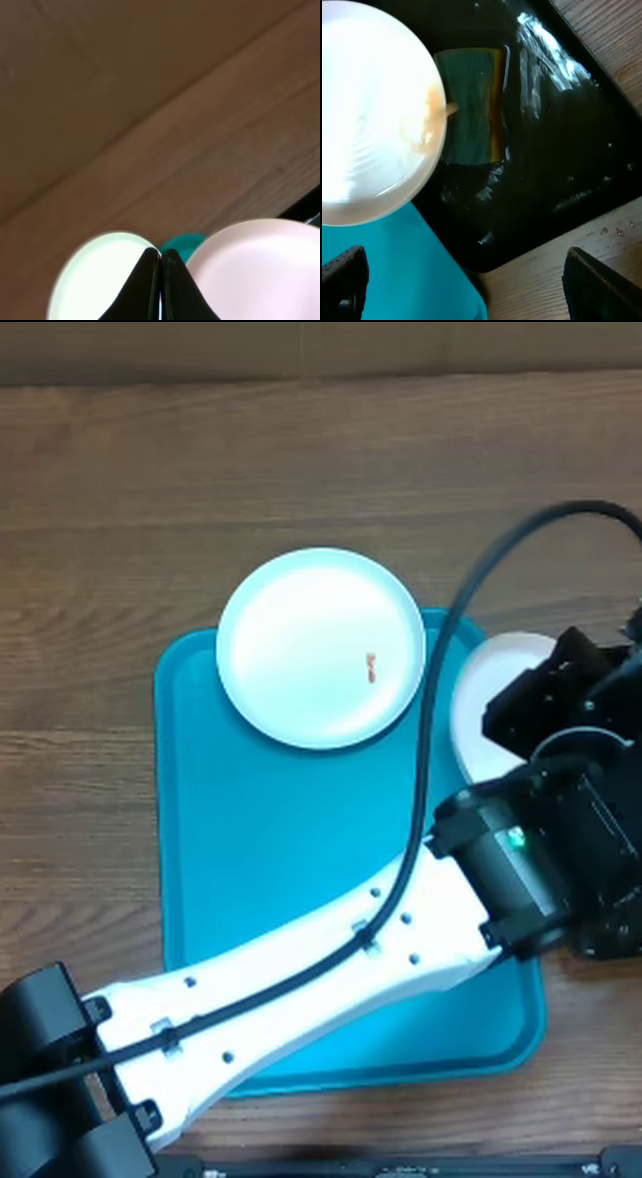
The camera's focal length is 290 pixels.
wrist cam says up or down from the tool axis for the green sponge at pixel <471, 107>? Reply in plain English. For pointing at the green sponge at pixel <471, 107>, the required shift in the wrist image is up.
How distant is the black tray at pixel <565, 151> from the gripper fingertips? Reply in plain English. The gap from the gripper tips to the black tray at pixel <565, 151> is around 17.1 cm.
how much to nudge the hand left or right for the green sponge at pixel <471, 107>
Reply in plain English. Centering the tool tip on the green sponge at pixel <471, 107> calls for a sideways translation of 0.5 cm to the right.
